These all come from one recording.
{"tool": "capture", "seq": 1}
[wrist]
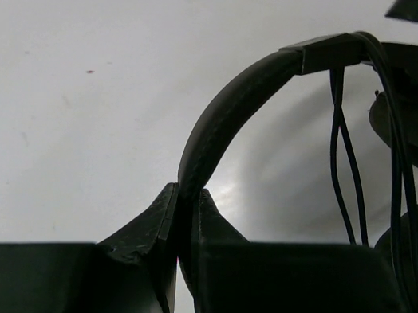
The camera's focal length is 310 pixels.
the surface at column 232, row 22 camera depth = 29 cm
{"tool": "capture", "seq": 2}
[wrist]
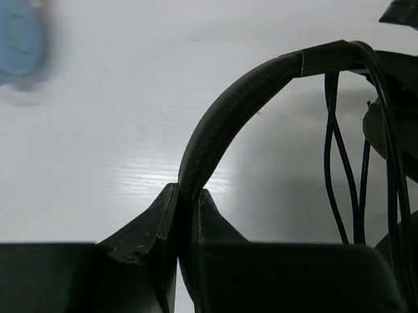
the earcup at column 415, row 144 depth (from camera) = 14 cm
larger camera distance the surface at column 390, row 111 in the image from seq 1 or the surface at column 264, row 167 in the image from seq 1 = the surface at column 264, row 167 in the image from seq 1
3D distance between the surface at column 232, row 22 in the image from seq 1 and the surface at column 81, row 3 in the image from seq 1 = 17 cm
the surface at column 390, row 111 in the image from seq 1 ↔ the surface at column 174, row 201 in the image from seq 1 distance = 10 cm
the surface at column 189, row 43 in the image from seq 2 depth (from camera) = 28 cm
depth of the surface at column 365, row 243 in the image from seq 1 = 25 cm
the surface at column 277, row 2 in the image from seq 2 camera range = 27 cm
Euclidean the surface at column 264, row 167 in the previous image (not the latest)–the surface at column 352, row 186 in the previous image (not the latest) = 7 cm
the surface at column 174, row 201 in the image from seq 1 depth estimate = 11 cm
